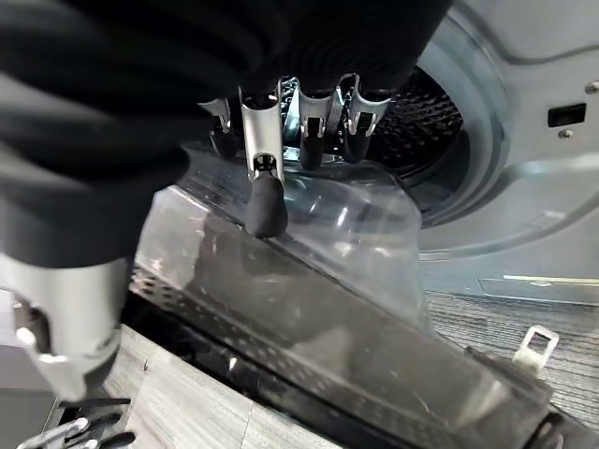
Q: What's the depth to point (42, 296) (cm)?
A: approx. 5.4cm
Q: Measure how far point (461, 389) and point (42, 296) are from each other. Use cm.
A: approx. 10.3cm
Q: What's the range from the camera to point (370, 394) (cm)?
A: approx. 7.8cm
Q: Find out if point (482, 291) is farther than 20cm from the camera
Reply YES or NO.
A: YES
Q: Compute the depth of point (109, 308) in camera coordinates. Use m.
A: approx. 0.061m
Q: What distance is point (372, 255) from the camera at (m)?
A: approx. 0.117m
